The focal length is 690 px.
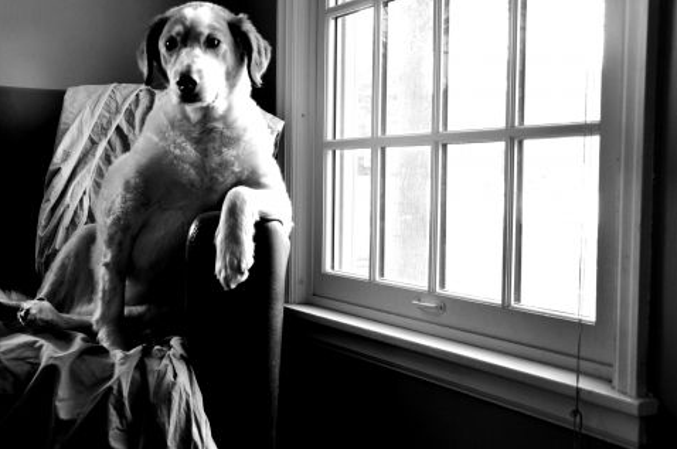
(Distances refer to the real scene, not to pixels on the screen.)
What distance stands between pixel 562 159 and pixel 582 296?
0.98 feet

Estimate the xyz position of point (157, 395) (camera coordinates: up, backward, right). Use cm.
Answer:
(-33, -130, -34)

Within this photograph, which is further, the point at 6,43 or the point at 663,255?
the point at 6,43

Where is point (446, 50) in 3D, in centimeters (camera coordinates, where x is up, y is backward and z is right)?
(45, -182, 28)

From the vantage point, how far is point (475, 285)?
1.77 meters

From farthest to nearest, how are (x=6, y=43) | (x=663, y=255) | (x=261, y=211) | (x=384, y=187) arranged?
(x=6, y=43) > (x=384, y=187) > (x=261, y=211) > (x=663, y=255)

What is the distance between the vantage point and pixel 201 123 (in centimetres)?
171

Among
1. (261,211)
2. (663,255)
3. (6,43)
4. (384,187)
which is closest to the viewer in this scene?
(663,255)

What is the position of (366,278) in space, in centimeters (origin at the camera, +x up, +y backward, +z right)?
(-16, -210, 8)

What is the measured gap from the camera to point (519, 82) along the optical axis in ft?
5.34

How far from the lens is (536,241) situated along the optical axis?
161cm

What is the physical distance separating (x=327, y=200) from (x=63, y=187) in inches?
32.6

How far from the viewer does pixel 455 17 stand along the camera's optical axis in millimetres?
1801

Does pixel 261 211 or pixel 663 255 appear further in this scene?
pixel 261 211

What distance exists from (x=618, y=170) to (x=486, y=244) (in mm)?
442

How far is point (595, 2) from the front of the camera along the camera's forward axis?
4.79ft

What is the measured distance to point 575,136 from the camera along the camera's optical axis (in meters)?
1.49

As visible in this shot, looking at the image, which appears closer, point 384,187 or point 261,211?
point 261,211

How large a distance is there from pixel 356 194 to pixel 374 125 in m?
0.26

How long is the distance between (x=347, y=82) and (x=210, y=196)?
0.76 metres

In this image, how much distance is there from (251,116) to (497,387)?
89 centimetres

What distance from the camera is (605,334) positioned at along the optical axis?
140 cm

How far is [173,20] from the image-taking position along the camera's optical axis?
1737 millimetres
